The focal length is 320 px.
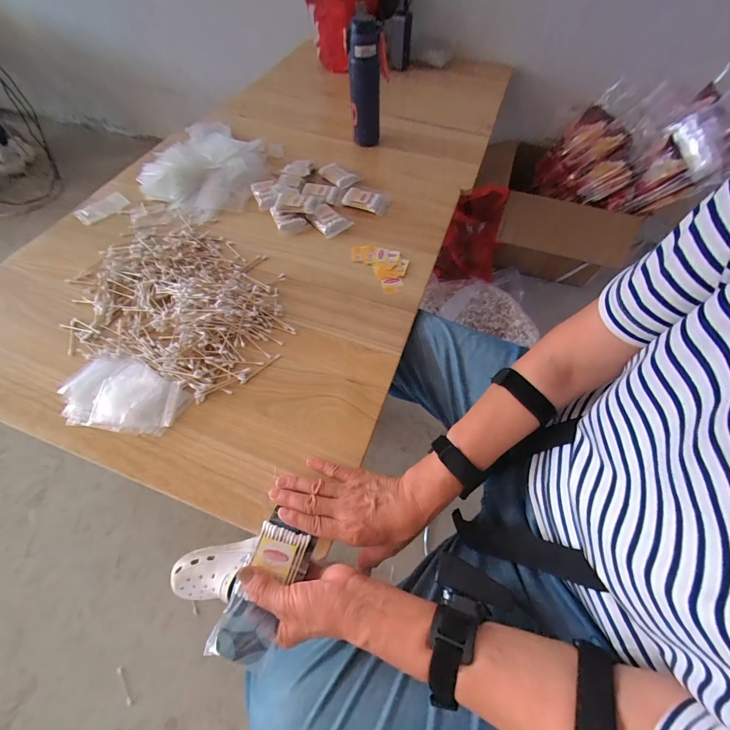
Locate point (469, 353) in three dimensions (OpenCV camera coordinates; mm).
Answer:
(162, -18, 496)

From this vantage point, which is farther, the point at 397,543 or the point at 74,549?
the point at 74,549

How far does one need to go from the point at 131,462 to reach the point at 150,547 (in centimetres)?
59.1

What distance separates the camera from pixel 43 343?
51.5 centimetres

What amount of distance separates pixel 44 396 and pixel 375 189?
0.70m

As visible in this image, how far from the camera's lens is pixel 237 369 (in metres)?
0.48

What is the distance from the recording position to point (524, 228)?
3.491 ft

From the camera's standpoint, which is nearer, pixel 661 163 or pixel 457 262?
pixel 661 163

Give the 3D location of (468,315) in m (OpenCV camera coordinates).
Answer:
(0.336, -0.161, 1.045)

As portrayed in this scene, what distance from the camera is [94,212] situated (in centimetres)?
67.1

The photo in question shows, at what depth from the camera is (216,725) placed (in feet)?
2.12

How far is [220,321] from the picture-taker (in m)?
0.50

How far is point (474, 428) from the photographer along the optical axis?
1.127 ft

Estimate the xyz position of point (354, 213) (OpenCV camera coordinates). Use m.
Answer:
(-0.022, -0.318, 0.676)

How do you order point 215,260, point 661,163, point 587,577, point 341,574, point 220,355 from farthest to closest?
1. point 661,163
2. point 215,260
3. point 220,355
4. point 341,574
5. point 587,577

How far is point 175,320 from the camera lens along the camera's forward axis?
19.74 inches

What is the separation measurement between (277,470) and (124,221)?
2.063 ft

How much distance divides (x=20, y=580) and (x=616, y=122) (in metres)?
2.06

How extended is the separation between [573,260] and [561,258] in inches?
1.73

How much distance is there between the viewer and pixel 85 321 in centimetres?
52.8

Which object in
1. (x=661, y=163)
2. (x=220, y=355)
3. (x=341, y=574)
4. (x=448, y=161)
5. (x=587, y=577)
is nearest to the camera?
(x=587, y=577)

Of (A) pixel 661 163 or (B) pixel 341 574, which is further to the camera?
(A) pixel 661 163

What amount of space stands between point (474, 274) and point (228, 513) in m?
1.20
